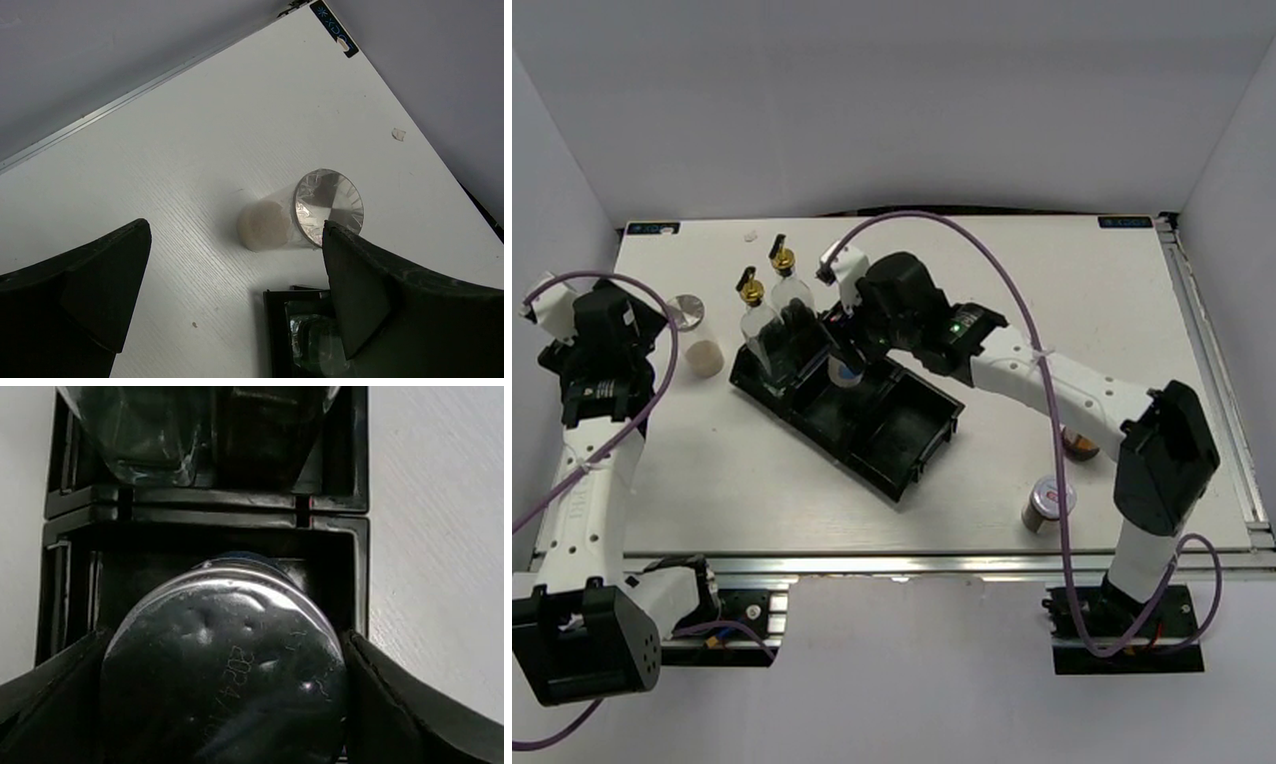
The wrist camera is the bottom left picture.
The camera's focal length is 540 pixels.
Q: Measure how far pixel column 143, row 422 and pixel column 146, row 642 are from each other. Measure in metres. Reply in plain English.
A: Straight-line distance, pixel column 143, row 422 to pixel column 146, row 642: 0.159 m.
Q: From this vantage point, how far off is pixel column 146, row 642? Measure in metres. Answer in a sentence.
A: From where the picture was taken, pixel column 146, row 642 is about 0.120 m away.
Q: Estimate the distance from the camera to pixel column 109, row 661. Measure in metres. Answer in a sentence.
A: The camera sees pixel column 109, row 661 at a depth of 0.121 m.
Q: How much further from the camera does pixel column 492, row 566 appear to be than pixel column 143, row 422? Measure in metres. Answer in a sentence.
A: Behind pixel column 143, row 422, at a greater camera distance, sits pixel column 492, row 566, by 0.106 m.
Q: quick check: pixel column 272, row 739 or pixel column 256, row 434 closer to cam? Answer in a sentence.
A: Comparing pixel column 272, row 739 and pixel column 256, row 434, the smaller distance from the camera belongs to pixel column 272, row 739.
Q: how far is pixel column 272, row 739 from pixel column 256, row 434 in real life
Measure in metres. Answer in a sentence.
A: Going straight from pixel column 256, row 434 to pixel column 272, row 739 covers 0.166 m.
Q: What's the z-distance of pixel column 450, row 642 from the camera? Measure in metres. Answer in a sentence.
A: Seen from the camera, pixel column 450, row 642 lies at a depth of 0.349 m.
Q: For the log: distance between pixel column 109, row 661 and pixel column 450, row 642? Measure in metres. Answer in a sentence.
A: The direct distance between pixel column 109, row 661 and pixel column 450, row 642 works out to 0.280 m.
